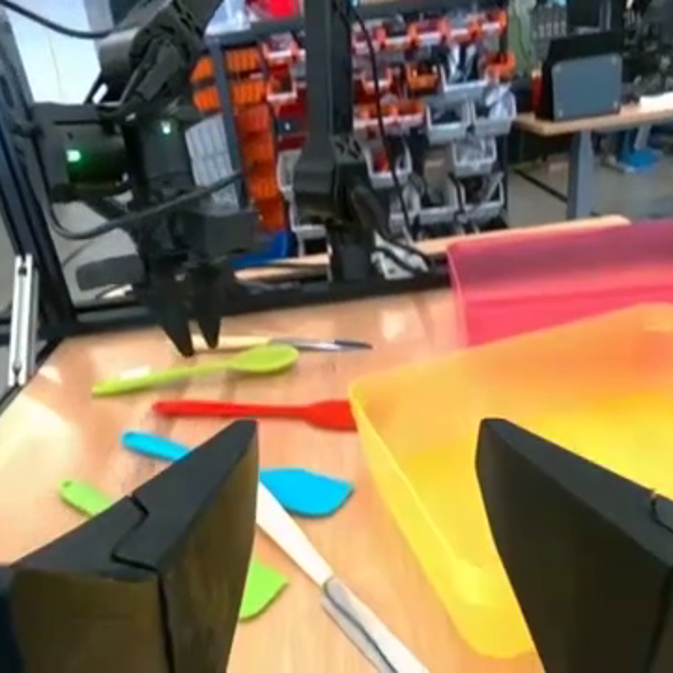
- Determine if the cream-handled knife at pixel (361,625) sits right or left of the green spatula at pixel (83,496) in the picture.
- Right
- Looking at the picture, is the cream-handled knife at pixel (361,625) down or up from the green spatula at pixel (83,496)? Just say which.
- Down
